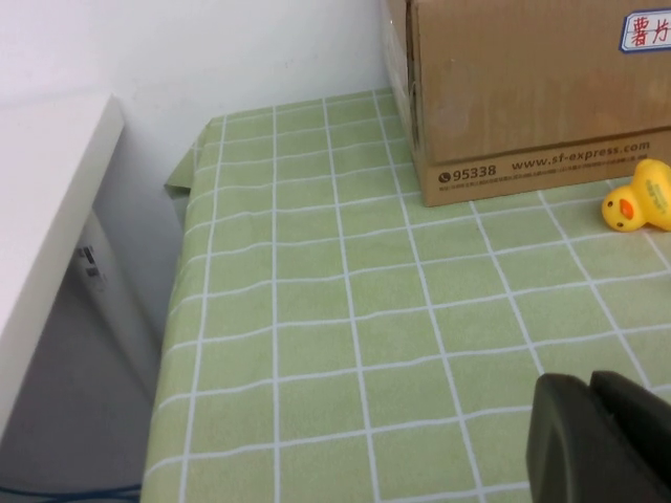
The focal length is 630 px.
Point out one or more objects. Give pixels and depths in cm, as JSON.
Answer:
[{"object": "tablecloth", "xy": [346, 315], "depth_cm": 40.1}]

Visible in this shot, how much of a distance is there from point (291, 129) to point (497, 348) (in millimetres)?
322

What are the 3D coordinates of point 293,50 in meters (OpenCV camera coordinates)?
(-0.038, -0.203, 0.615)

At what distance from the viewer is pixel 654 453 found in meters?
0.088

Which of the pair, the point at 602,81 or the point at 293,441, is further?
the point at 602,81

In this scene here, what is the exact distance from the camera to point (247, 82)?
2.077ft

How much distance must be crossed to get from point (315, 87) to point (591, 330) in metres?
0.387

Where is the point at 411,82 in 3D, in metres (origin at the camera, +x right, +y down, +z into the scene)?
(0.051, -0.115, 0.410)

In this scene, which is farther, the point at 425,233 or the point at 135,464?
the point at 135,464

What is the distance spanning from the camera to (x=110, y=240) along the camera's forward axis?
0.756 m

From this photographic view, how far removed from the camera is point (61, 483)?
3.559ft

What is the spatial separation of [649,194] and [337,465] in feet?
0.837

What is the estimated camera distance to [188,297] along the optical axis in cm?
43.6

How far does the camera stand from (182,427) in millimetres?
354

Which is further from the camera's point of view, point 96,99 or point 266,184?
point 96,99

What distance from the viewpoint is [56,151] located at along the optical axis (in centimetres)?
56.1

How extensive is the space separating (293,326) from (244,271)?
0.069 m

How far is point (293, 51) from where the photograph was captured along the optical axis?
0.615m
